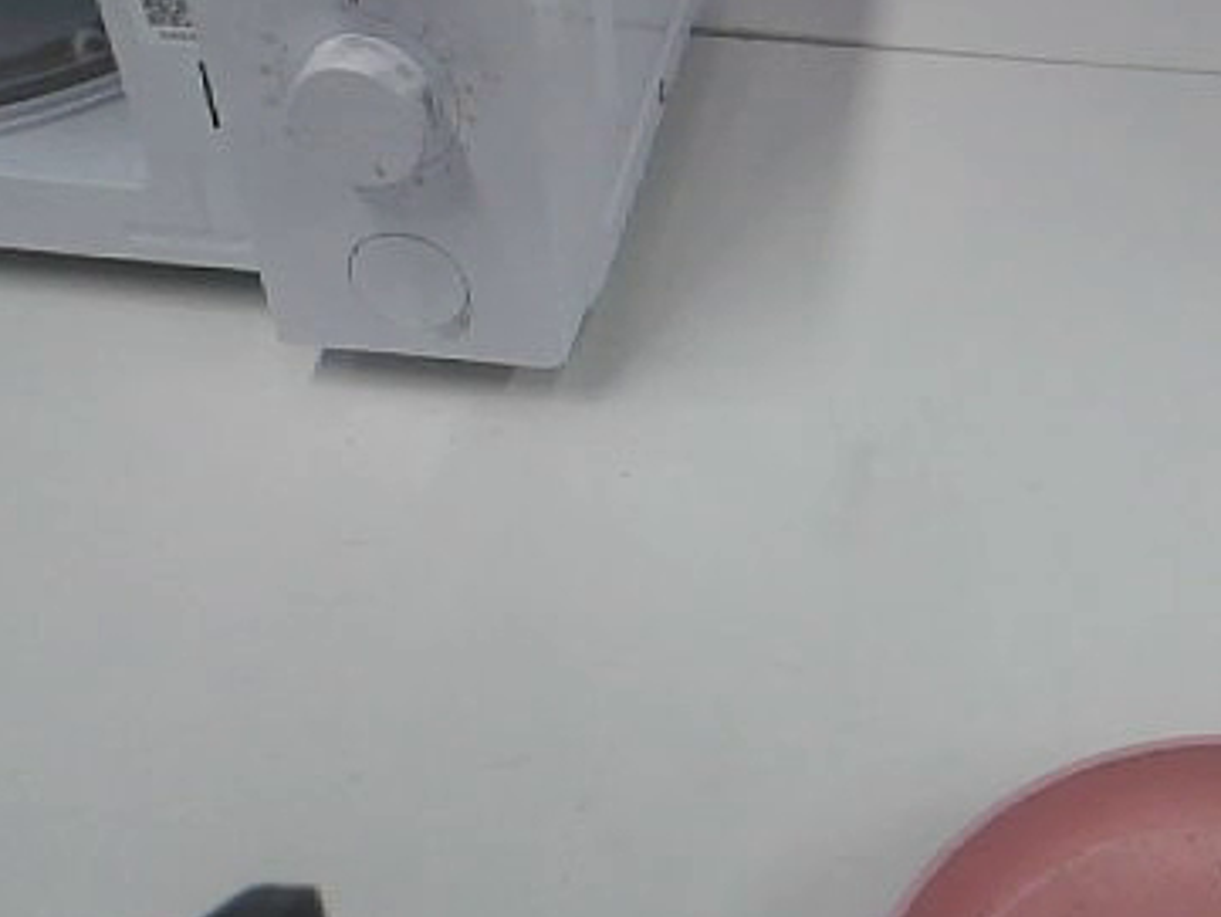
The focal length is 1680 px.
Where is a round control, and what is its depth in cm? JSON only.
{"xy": [363, 113], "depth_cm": 45.3}
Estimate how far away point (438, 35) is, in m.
0.45
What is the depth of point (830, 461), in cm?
52.7
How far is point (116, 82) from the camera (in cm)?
57.9
